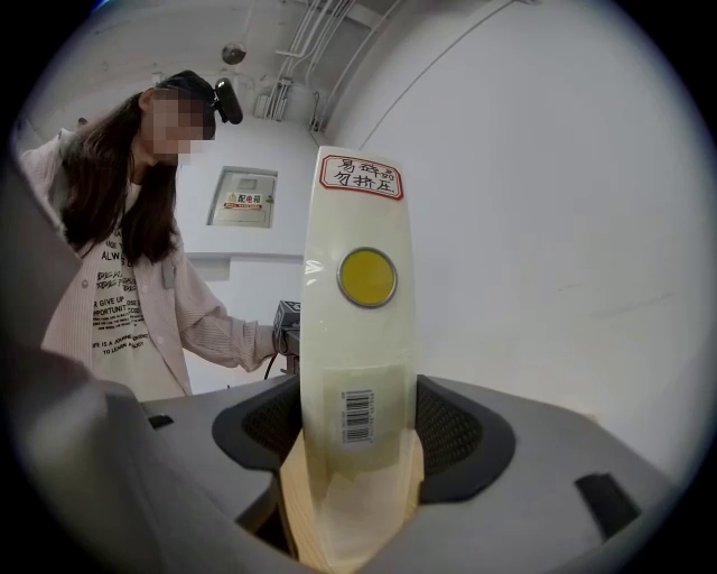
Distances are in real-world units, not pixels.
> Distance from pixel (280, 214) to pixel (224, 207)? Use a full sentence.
Pixel (280, 214) lies at a distance from pixel (224, 207) of about 42.1 cm.
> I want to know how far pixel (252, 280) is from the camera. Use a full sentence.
Relative to the camera, pixel (252, 280) sits at a depth of 102.3 cm.
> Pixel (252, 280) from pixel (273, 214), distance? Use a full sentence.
Measured point to point, pixel (252, 280) and pixel (273, 214) are 50.8 cm apart.
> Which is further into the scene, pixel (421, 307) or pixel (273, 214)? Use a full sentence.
Of pixel (421, 307) and pixel (273, 214), the one farther from the camera is pixel (273, 214).
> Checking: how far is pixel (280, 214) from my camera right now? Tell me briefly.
In camera coordinates, pixel (280, 214) has a depth of 112.8 cm.
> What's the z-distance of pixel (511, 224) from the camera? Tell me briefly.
Pixel (511, 224) has a depth from the camera of 35.3 cm.
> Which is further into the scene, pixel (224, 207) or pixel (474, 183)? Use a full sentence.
In this photo, of pixel (224, 207) and pixel (474, 183), the more distant one is pixel (224, 207).
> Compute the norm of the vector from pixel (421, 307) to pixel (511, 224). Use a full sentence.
Measured point to point, pixel (421, 307) and pixel (511, 224) are 43.0 cm apart.
